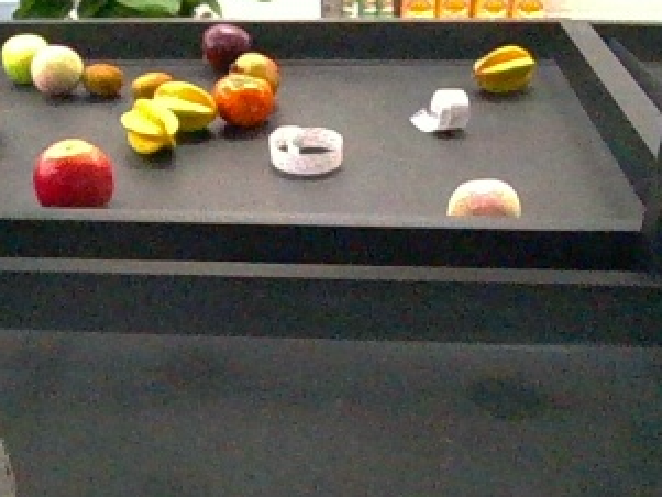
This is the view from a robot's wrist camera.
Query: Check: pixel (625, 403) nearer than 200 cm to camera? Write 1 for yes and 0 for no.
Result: 1
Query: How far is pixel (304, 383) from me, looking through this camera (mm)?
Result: 767 mm.
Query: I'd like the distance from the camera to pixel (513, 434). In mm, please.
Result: 717 mm.
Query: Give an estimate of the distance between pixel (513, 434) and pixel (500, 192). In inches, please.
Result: 13.2 in.
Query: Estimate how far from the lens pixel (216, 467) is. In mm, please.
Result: 680 mm.
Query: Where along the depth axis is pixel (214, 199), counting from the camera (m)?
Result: 1.059 m.
